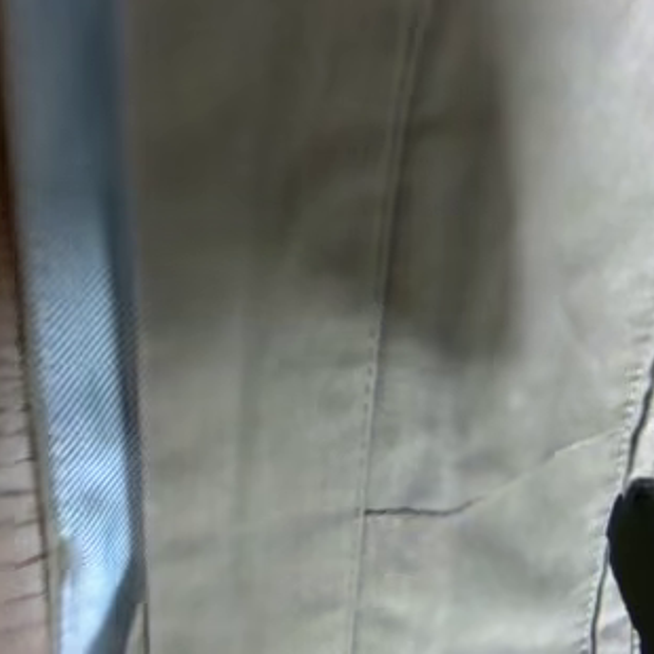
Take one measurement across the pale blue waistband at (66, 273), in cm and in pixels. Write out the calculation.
Actual size ≈ 1.5 cm
Endpoints: (23, 275), (131, 271)
Size in pixels = √((131 - 23)² + (275 - 271)²) = 108 px
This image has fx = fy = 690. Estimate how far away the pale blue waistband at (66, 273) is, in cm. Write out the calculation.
Depth = focal length × actual size / size in pixels = 690 × 1.5 / 108 = 9.6 cm
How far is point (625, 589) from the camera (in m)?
0.09
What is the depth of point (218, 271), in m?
0.10
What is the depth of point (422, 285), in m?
0.12
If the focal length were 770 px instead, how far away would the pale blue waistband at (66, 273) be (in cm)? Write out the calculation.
Depth = focal length × actual size / size in pixels = 770 × 1.5 / 108 = 10.7 cm
